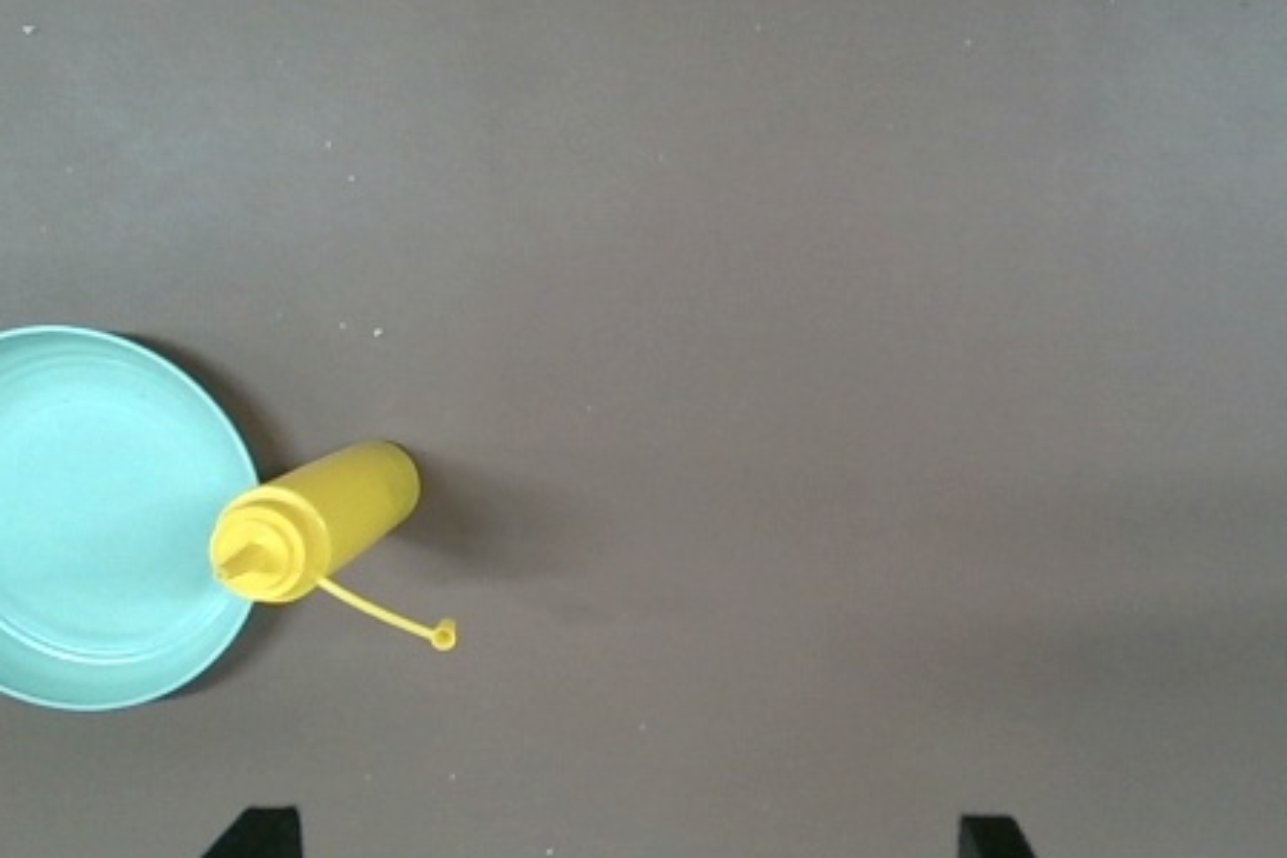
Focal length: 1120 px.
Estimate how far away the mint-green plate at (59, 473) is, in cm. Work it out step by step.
Physical size ~ 19.6 cm
Edges: (54, 705), (71, 329)
Size in the image = sqrt((71 - 54)**2 + (705 - 329)**2) = 376 px
Distance = focal length * physical size / size in the image = 1120 * 19.6 / 376 = 58.4 cm
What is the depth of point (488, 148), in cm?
55.1
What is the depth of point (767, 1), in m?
0.539
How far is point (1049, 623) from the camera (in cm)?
58.3
